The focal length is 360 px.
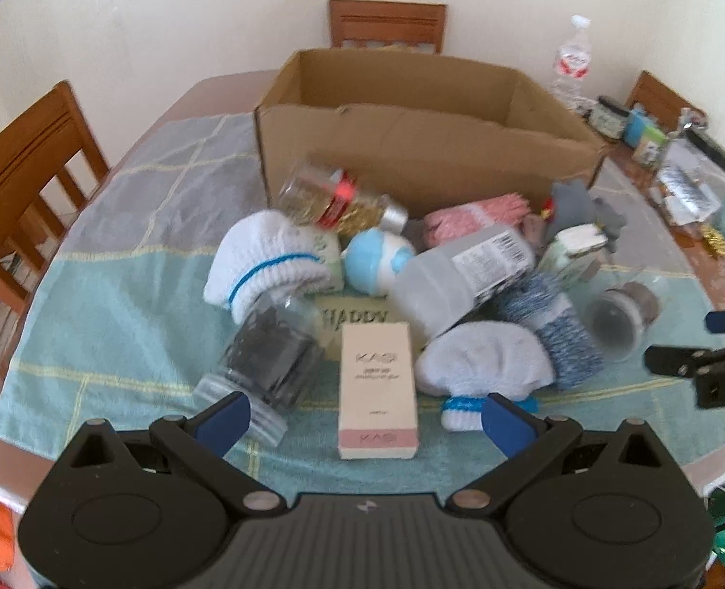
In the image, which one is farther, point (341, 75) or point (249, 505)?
point (341, 75)

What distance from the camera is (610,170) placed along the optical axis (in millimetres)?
426

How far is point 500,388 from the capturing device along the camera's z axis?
180 mm

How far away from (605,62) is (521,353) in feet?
4.969

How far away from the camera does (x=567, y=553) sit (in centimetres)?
3.8

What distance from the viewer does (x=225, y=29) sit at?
895 mm

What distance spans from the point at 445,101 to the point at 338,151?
0.249 meters

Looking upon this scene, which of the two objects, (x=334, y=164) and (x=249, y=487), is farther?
(x=334, y=164)

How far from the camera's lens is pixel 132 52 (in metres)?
0.872

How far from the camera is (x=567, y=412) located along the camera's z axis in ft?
0.657

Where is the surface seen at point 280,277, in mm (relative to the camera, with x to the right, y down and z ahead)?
(-47, -10, 203)

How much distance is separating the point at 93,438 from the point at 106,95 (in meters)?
1.565

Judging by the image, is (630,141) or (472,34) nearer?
(630,141)

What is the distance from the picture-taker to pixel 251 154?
0.372 meters

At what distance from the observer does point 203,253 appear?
0.276 meters

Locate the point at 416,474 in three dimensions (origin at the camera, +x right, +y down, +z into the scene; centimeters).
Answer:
(2.9, 9.9, 17.7)

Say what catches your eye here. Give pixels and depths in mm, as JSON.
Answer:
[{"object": "open cardboard box", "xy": [418, 148], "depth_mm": 246}, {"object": "blue ball", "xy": [375, 259], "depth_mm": 226}]

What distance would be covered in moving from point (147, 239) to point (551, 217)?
1.134 ft
